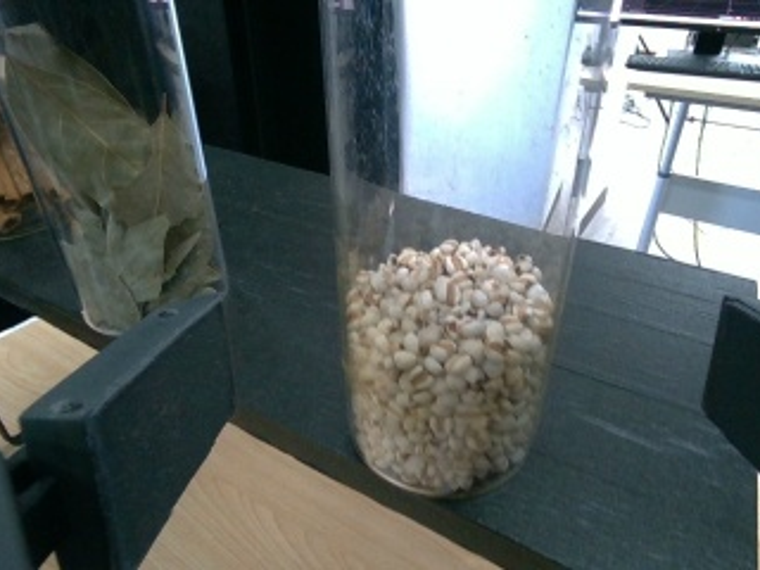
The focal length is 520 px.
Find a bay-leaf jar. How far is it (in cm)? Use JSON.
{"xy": [84, 58], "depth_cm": 17.8}
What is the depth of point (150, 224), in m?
0.20
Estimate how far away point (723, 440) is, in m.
0.18
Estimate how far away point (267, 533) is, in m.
0.37
